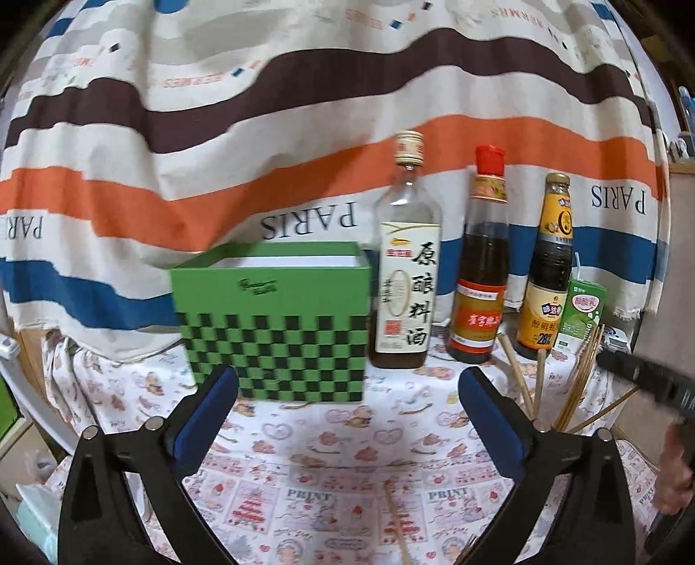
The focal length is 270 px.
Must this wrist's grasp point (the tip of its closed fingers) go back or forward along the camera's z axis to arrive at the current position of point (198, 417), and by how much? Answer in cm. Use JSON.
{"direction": "back", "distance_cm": 6.0}

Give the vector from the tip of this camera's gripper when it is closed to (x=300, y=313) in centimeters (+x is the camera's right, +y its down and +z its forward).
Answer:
(-3.6, -1.7, 8.0)

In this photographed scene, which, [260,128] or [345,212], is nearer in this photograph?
[260,128]

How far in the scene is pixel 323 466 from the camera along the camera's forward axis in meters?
0.30

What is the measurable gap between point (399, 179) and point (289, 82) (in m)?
0.15

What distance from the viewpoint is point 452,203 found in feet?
0.88

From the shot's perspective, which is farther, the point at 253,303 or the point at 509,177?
the point at 509,177

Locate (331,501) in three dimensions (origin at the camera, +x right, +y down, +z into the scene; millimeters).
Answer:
(-18, 255, 248)

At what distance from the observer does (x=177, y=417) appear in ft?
0.22

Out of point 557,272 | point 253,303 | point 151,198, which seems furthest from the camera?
point 557,272

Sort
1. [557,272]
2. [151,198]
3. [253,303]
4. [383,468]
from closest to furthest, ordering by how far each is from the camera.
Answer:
[253,303]
[151,198]
[557,272]
[383,468]

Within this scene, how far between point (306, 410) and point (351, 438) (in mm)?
71

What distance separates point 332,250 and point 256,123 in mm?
176

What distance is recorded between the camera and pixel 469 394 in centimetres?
9.5

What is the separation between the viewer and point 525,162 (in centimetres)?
24.3

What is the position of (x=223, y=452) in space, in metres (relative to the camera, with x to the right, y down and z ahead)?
(-0.170, 0.224, 0.291)

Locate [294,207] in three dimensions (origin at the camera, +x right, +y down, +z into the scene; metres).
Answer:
(-0.065, -0.104, 0.321)

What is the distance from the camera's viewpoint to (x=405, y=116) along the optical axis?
0.27 m

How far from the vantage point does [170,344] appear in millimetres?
302

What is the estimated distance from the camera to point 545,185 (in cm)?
24.6

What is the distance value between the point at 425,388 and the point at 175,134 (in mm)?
416

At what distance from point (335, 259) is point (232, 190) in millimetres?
143

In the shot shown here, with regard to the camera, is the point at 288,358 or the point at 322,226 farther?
the point at 322,226

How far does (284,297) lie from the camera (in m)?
0.20

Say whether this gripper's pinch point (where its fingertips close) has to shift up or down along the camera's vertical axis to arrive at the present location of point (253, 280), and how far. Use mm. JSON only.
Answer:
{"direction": "up", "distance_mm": 42}

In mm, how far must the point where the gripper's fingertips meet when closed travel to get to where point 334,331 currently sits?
87

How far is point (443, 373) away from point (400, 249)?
5.90 inches
